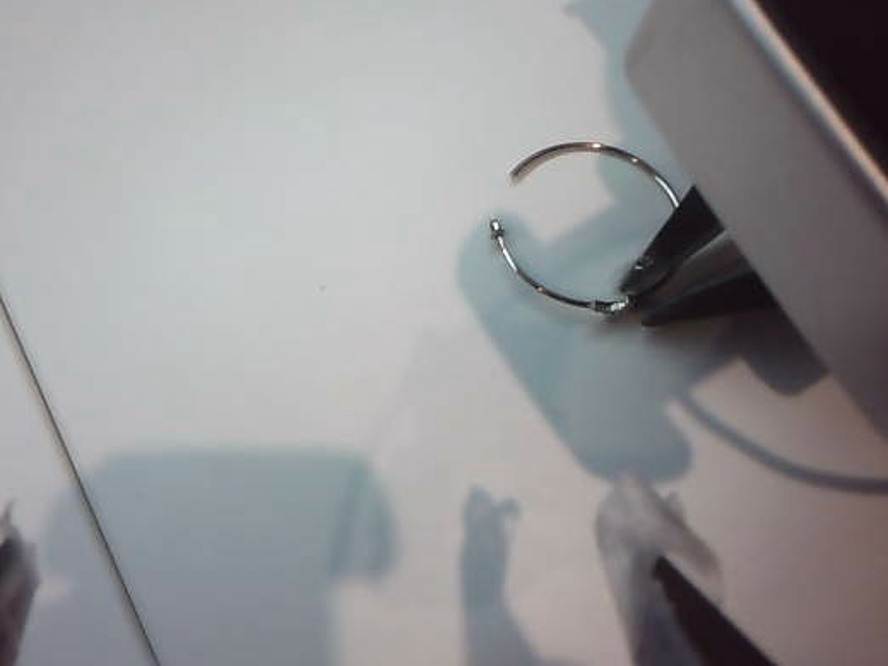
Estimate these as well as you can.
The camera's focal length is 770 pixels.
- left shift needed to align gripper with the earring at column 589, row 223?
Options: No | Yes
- No
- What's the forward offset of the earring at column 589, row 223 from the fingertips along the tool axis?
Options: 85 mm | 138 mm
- 138 mm
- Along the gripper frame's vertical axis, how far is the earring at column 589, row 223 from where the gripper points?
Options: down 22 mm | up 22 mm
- down 22 mm
